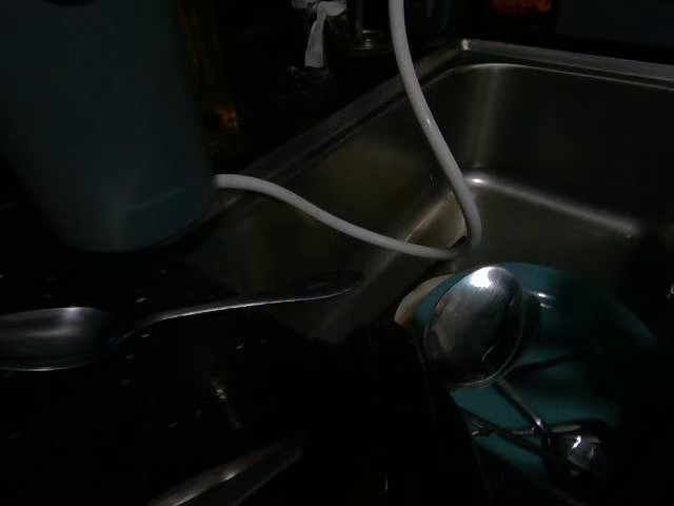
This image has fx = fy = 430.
How far is it from the surface at 507,258 over to the surface at 632,77? Give it in mm. Tell me briefly.
=> The surface at 507,258 and the surface at 632,77 are 245 millimetres apart.
How far is it from the surface at 486,285 over to the surface at 590,234? Give it in mm. Tell me briefly.
=> The distance from the surface at 486,285 to the surface at 590,234 is 286 millimetres.
dist the surface at 519,432 to the surface at 657,334? Give it in mm. Tell me briefly.
=> As the crow flies, the surface at 519,432 to the surface at 657,334 is 220 millimetres.
